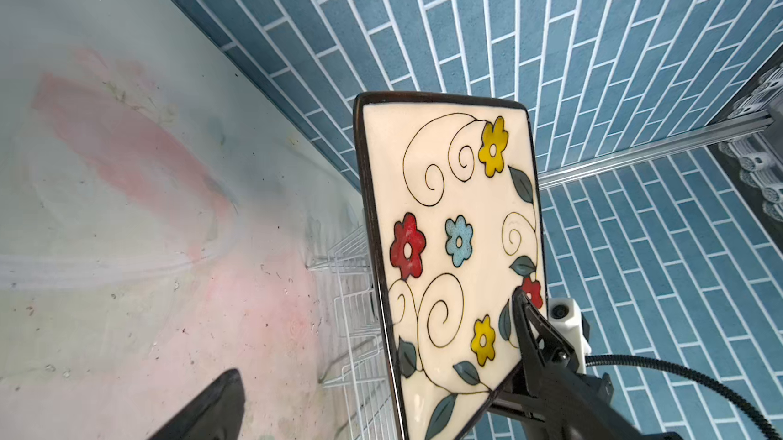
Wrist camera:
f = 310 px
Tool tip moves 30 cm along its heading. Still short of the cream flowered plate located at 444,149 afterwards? No.
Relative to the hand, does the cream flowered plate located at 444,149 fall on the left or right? right
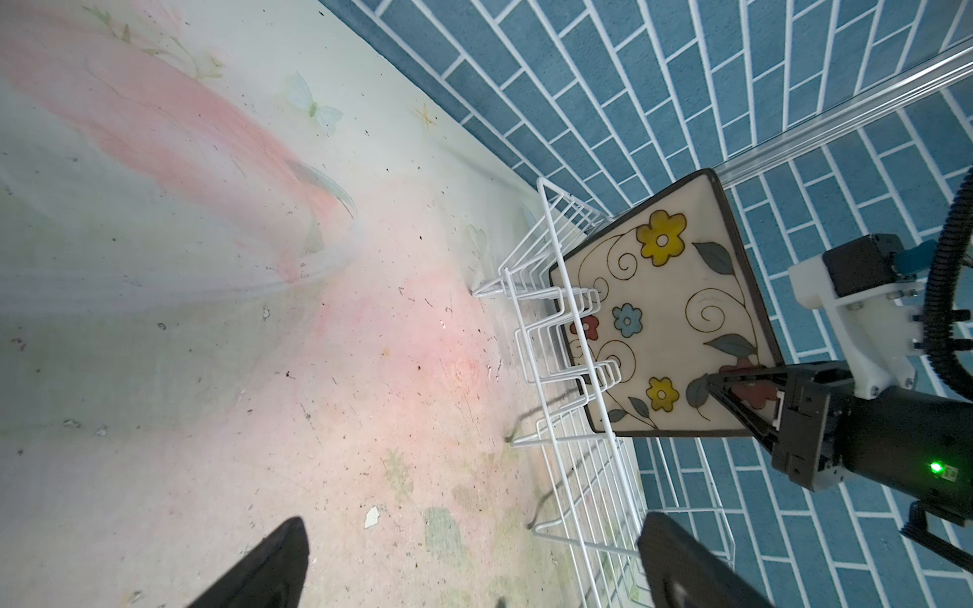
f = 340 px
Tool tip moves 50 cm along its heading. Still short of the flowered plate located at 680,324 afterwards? No.
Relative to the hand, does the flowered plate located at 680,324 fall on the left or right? right
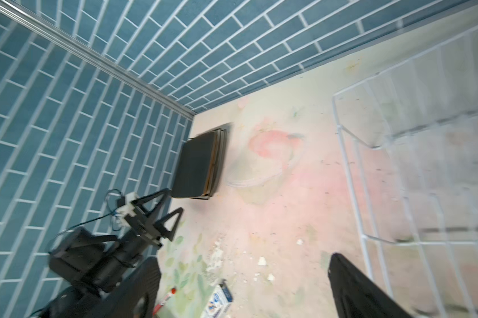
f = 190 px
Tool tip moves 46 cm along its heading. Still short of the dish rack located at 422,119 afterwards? No.
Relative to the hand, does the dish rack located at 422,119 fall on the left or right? right
